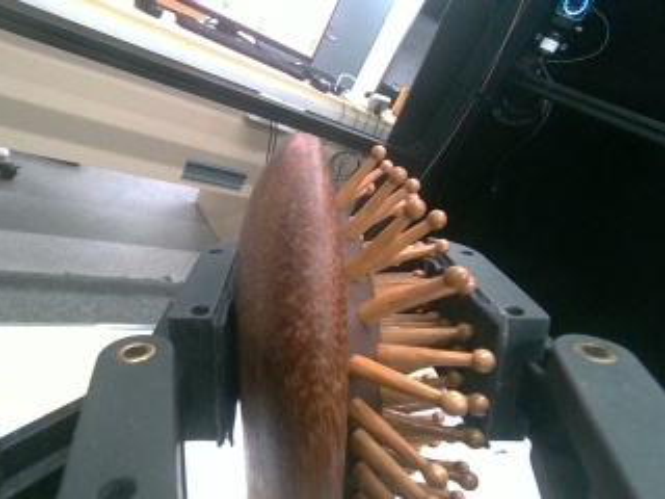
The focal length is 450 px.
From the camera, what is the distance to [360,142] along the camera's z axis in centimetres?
121.8

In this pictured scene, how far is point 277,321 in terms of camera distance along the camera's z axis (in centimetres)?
7.4

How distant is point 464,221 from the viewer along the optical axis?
147.3cm

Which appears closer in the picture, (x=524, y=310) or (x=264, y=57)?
(x=524, y=310)

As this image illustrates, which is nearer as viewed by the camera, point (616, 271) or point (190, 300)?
point (190, 300)

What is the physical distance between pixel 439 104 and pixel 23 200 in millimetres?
1373

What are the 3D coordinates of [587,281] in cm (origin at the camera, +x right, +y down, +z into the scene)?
(63.2, 8.1, 118.4)

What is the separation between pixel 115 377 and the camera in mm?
65

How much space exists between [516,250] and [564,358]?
4.417 ft

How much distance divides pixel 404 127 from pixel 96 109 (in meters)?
0.832

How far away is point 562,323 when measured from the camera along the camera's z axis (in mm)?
1214

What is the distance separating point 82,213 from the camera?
1.540 metres

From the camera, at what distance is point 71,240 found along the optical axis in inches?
54.80

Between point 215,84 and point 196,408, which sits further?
point 215,84

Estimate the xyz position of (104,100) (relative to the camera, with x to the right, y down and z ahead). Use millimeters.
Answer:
(-590, -386, 1116)

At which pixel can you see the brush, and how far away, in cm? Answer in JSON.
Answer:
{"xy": [291, 312], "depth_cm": 7.3}

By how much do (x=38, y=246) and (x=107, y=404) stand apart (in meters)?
1.501

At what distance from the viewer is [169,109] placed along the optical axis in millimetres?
1206
